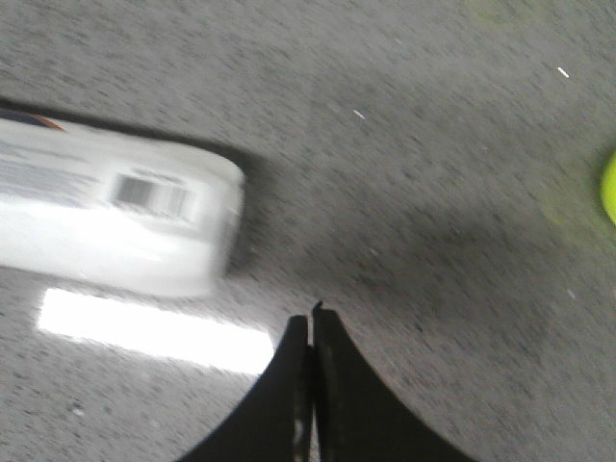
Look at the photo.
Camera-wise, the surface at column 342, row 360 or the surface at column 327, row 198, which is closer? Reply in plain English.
The nearer to the camera, of the surface at column 342, row 360 and the surface at column 327, row 198, is the surface at column 342, row 360.
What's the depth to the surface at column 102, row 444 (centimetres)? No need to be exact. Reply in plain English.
As far as I can tell, the surface at column 102, row 444 is 26 centimetres from the camera.
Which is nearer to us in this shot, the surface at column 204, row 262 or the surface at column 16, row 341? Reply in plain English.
Comparing the surface at column 204, row 262 with the surface at column 16, row 341, the nearer to the camera is the surface at column 204, row 262.
